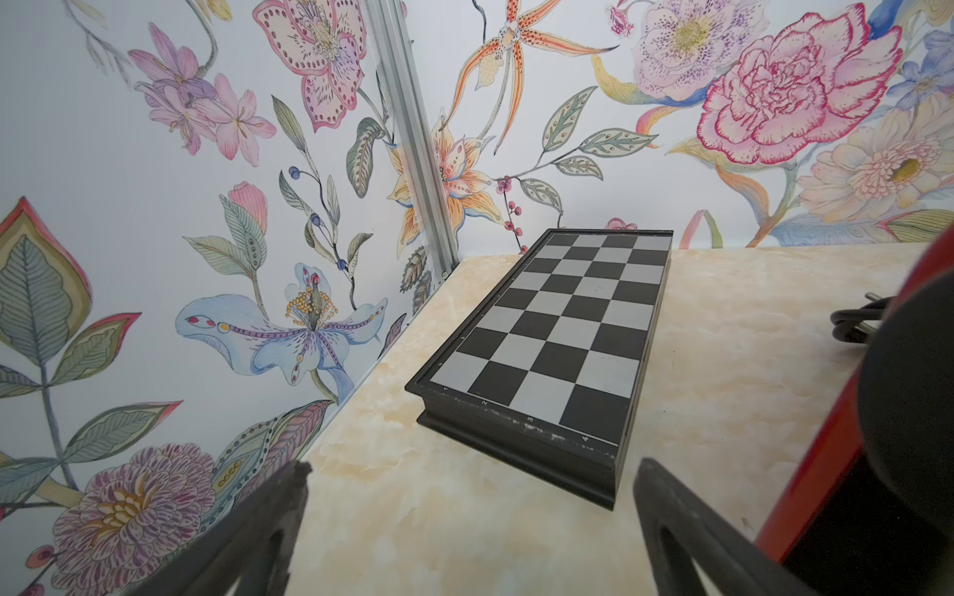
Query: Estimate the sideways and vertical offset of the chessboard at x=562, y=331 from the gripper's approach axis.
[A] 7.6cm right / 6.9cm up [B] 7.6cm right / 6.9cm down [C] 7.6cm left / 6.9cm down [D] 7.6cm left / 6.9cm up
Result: B
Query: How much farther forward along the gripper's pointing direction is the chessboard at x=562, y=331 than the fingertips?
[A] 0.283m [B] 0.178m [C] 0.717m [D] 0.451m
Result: B
